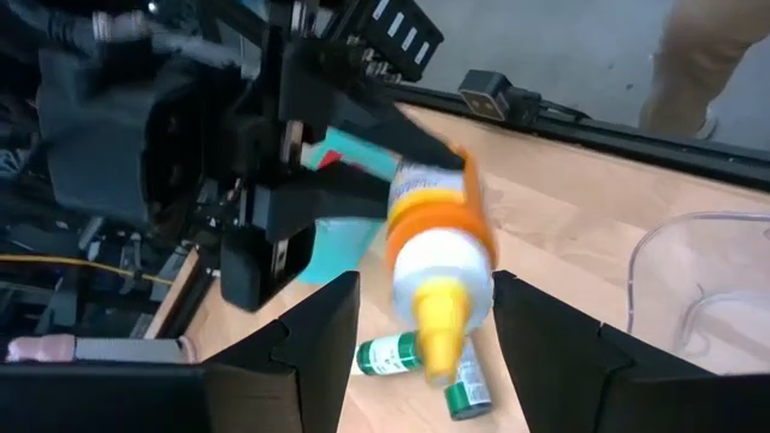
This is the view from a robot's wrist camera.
Using the camera's axis convention (x right, y down, z forward), give the vector in centimeters that goes from the gripper's fingertips to the yellow nozzle. -> 0.4, 0.2, -0.6
What would the coordinates of the orange bottle be in the camera's reference frame (x right, y down, z forward), in centimeters? -> 1.6, 0.8, 11.4
